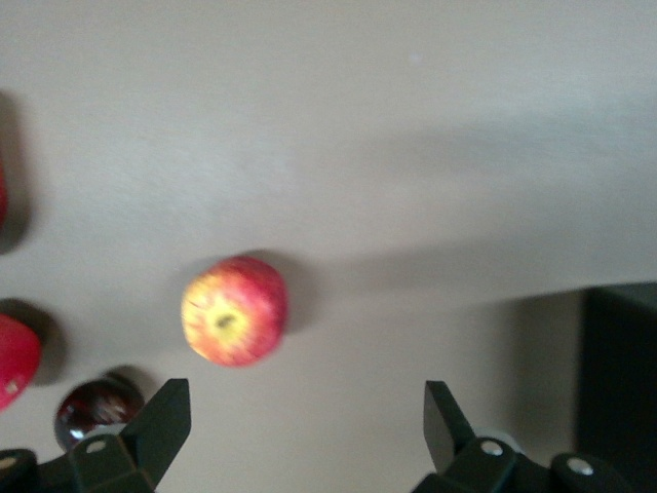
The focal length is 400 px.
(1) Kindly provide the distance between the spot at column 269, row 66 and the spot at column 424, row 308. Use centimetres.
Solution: Approximately 21.0 cm.
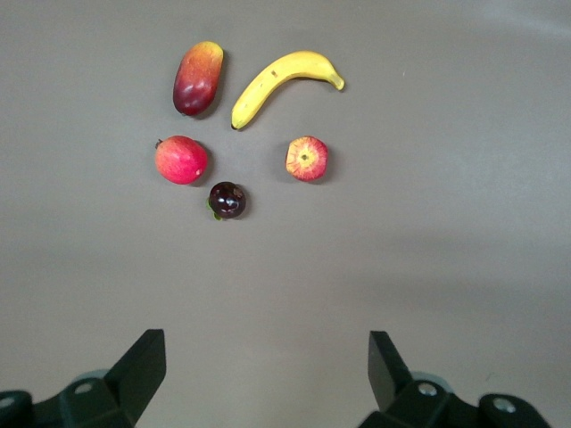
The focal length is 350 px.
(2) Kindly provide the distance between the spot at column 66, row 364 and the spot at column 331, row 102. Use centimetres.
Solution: Approximately 68.5 cm.
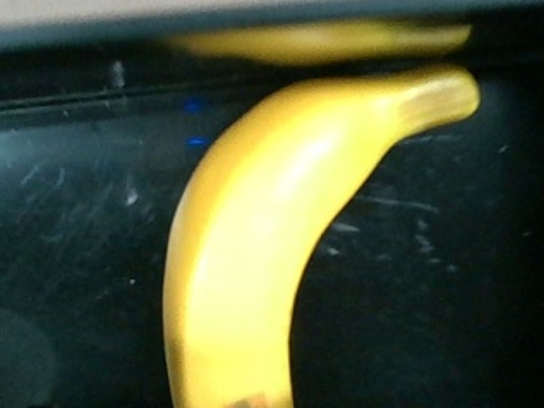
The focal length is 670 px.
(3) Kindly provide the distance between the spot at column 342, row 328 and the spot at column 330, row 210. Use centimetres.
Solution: Approximately 5.5 cm.
